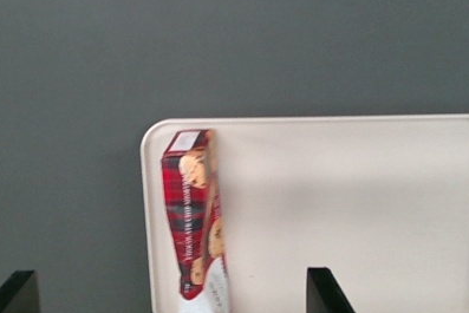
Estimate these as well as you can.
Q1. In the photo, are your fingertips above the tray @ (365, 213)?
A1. No.

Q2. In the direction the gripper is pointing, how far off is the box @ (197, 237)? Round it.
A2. Around 23 cm forward.

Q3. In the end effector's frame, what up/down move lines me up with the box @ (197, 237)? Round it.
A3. Go 9 cm down.

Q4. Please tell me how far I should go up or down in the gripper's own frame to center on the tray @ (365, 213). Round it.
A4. Shift 10 cm down.

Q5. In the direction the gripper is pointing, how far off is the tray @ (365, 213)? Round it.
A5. Around 31 cm forward.

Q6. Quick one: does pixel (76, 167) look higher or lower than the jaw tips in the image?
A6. Pixel (76, 167) is higher in the image.

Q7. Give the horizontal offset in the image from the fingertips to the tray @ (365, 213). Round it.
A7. From here, 19 cm right.

